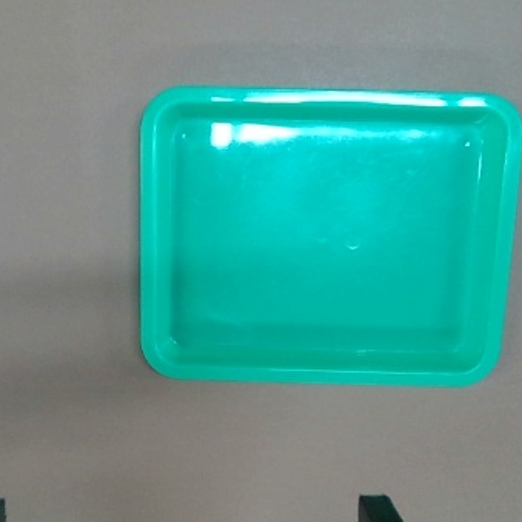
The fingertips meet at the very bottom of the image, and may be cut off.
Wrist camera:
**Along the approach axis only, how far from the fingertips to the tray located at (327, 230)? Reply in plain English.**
Something like 0.403 m.

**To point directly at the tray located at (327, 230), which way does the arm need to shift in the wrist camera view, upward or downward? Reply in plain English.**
Needs to go up.

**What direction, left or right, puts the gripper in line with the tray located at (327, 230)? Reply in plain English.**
I'm going with right.

